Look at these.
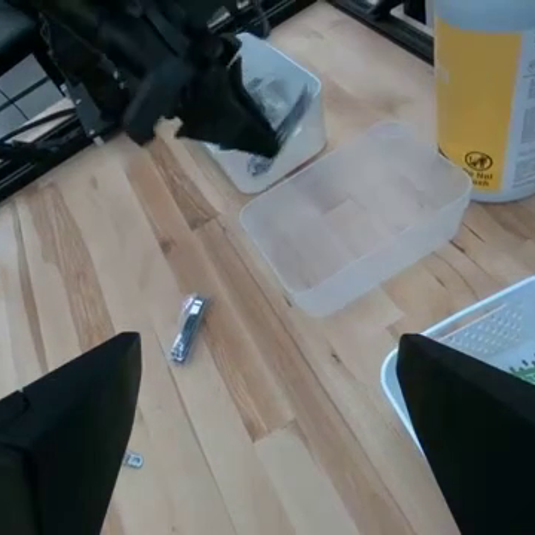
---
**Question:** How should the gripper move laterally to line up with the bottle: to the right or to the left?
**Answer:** Right.

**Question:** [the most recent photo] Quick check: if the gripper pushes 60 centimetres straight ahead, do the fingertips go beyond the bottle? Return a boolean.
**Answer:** True

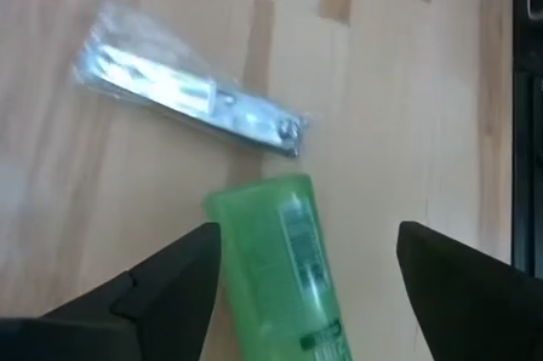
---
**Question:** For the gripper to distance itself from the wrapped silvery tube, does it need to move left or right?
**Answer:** Right.

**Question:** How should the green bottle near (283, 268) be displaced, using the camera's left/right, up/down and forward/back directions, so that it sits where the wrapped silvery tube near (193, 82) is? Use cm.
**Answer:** 3.2 centimetres to the left; 6.2 centimetres up; 1.6 centimetres forward.

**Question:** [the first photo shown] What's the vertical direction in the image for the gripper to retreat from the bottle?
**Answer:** Down.

